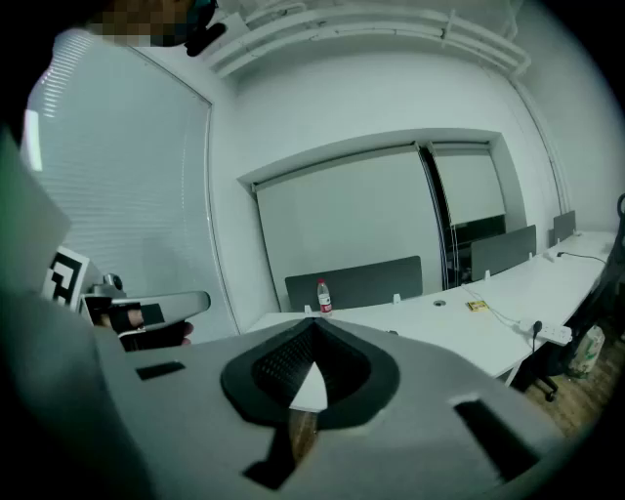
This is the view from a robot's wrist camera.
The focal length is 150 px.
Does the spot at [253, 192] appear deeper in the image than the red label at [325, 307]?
Yes
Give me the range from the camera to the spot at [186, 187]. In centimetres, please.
About 61.8 cm
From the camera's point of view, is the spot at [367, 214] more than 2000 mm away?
No
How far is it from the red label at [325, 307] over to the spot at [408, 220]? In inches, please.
About 30.0 in
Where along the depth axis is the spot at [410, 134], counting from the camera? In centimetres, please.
About 72.4 cm
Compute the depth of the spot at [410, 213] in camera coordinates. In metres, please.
About 0.856 m
